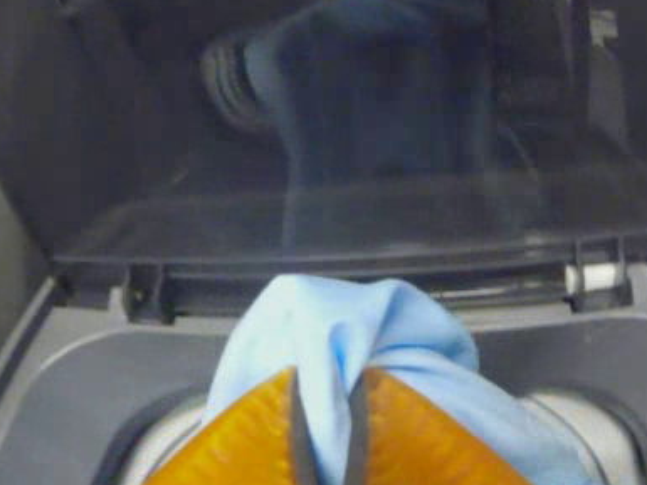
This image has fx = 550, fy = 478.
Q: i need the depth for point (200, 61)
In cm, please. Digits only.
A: 19.1
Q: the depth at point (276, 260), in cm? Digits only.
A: 26.2
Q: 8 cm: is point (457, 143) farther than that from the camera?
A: Yes
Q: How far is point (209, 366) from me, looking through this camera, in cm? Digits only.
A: 28.9
